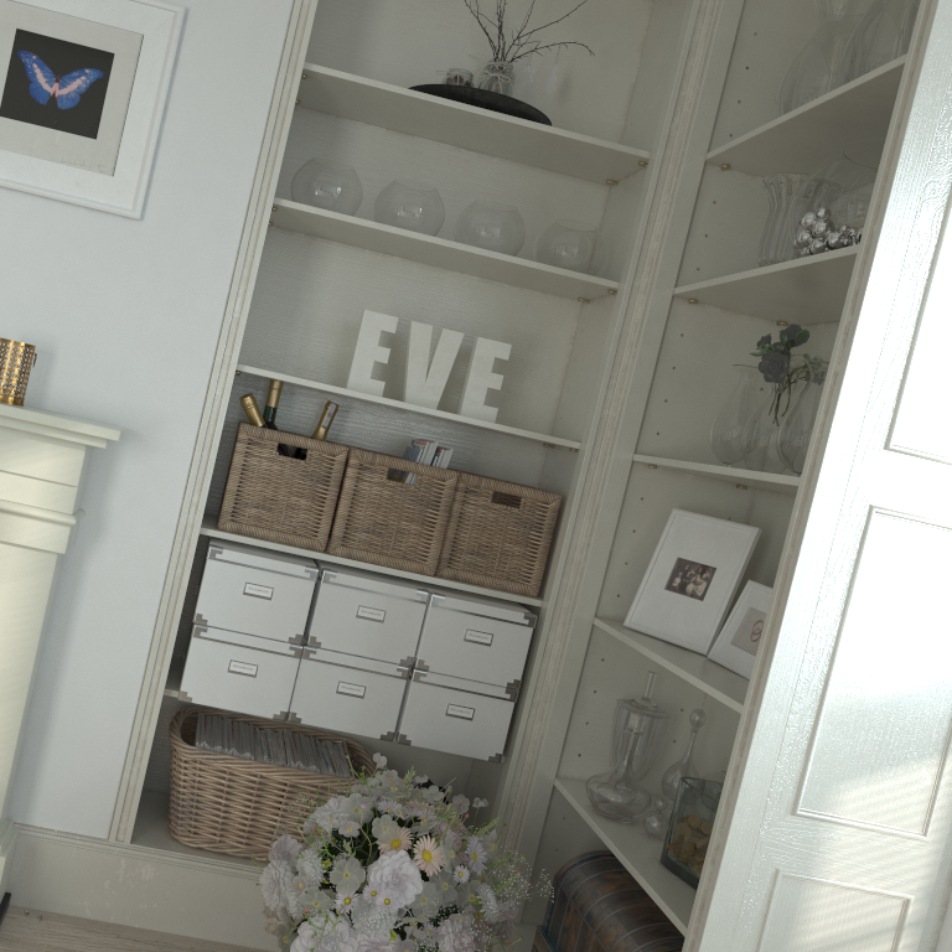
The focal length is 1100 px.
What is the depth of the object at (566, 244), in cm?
284.3
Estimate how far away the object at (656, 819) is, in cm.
240.5
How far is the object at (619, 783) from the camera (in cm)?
249.6
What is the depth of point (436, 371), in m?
2.788
